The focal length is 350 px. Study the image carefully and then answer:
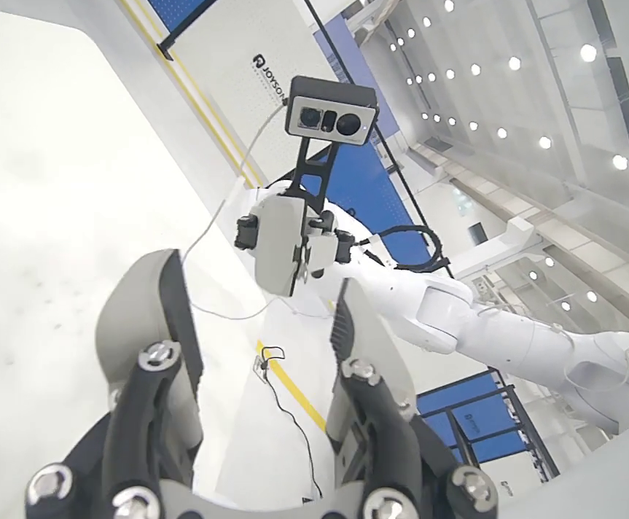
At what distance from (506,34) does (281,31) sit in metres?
4.403

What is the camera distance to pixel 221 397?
46.0cm

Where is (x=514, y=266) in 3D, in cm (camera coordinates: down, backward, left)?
(12.7, -616.9, -329.7)

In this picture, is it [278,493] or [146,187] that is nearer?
[146,187]

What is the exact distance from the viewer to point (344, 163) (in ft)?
9.967

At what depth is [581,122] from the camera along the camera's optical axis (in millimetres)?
5109

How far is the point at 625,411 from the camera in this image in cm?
45.5

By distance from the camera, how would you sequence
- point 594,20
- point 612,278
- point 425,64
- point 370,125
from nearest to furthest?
point 370,125, point 594,20, point 612,278, point 425,64

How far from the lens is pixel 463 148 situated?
7398 millimetres

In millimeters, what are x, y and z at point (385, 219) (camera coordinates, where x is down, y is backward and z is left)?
(-346, -3174, -613)

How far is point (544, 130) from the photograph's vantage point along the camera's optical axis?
18.554 feet

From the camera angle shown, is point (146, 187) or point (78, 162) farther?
point (146, 187)

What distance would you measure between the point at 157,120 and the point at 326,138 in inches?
91.16

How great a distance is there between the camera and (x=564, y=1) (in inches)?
178.42

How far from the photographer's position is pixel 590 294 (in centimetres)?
522.3

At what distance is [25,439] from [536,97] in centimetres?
676.8

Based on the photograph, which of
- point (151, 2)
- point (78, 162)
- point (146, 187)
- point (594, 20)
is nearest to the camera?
point (78, 162)

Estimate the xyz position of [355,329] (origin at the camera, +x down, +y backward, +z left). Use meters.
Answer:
(0.021, -0.106, -0.012)

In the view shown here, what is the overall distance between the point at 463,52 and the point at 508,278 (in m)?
3.872

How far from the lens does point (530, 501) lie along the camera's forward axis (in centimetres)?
39.4

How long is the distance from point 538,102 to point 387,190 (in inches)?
157.56

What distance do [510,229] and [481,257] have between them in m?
0.615

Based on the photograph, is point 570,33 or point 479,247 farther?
point 479,247
